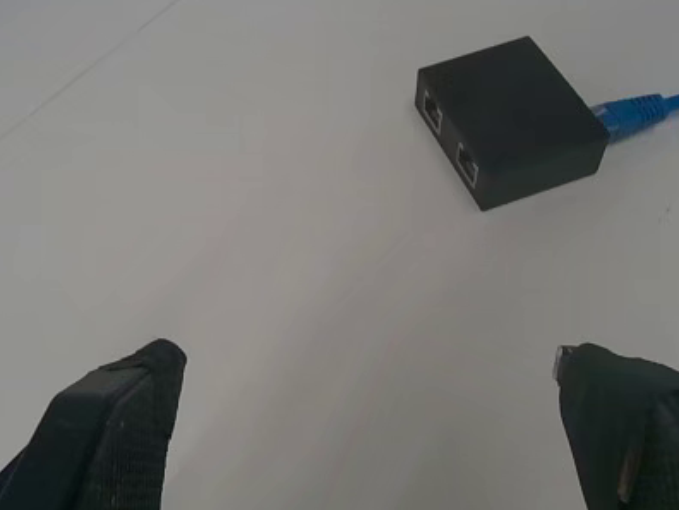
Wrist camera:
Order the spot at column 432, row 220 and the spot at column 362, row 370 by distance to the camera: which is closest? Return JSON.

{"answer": "spot at column 362, row 370"}

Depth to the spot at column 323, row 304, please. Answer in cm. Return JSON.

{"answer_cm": 20.0}

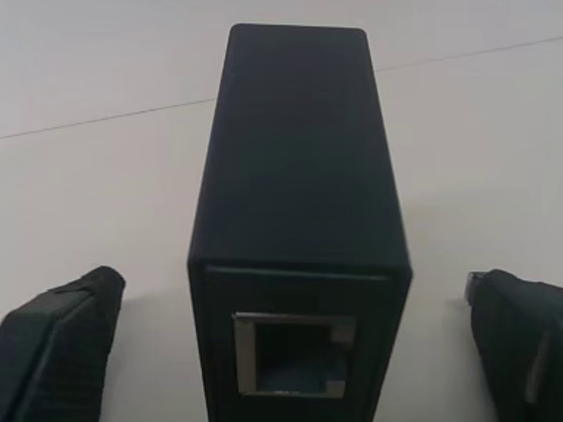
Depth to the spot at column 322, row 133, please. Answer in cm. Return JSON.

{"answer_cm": 7.3}

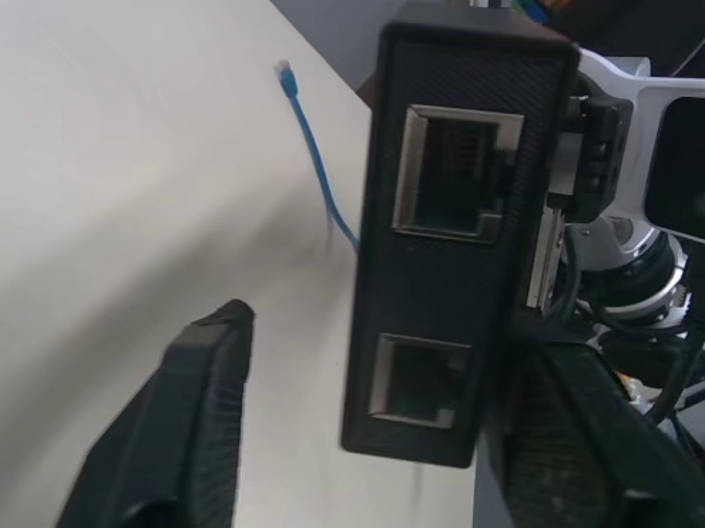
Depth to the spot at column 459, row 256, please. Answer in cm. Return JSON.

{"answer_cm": 7.8}

